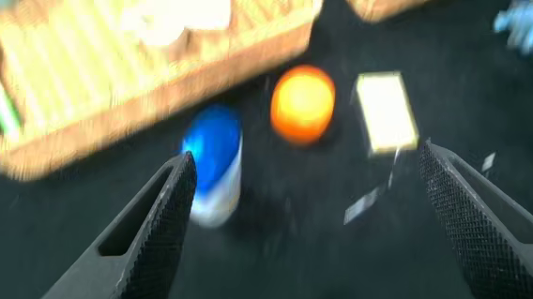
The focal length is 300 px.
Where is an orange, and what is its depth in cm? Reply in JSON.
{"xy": [302, 107], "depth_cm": 32.4}
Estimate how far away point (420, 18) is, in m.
0.47
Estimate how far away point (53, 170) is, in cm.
33.2
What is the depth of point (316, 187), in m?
0.37
